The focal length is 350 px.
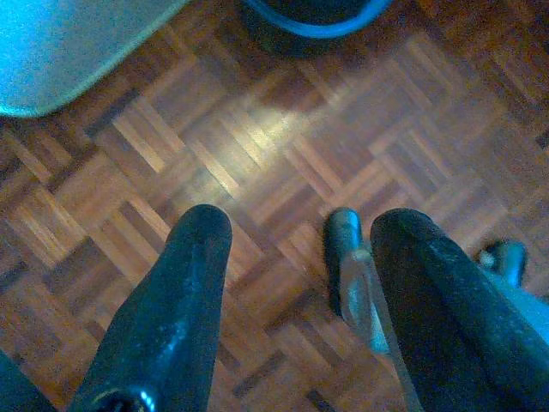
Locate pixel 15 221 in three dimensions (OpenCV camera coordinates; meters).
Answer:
(-0.517, 0.028, 0.686)

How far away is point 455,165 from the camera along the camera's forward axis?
2.128 feet

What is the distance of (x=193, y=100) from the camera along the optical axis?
660 mm

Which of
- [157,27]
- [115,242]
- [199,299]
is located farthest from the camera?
[115,242]

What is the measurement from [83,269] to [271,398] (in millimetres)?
442

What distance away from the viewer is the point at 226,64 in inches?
25.76

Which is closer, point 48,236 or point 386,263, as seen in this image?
point 386,263

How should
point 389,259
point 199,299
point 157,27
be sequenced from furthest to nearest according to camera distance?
point 157,27 → point 389,259 → point 199,299

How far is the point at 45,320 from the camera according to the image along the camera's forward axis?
0.682 metres

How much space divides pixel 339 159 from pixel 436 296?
0.603m

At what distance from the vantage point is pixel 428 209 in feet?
2.128

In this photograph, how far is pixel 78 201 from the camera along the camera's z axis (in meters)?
0.676

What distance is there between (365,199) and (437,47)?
1.044 ft

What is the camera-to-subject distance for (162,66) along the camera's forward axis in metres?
0.661

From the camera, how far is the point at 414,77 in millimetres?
648

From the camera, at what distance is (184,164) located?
2.179ft

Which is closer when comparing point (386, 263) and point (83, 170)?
point (386, 263)

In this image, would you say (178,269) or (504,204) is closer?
(178,269)

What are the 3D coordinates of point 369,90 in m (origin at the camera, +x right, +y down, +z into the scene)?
(0.177, -0.221, 0.649)

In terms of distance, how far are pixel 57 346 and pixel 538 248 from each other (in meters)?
0.949

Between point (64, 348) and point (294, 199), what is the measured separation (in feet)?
1.762

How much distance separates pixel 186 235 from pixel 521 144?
0.761m

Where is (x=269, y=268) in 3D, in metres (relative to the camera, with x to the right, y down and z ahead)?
(-0.010, 0.114, 0.657)
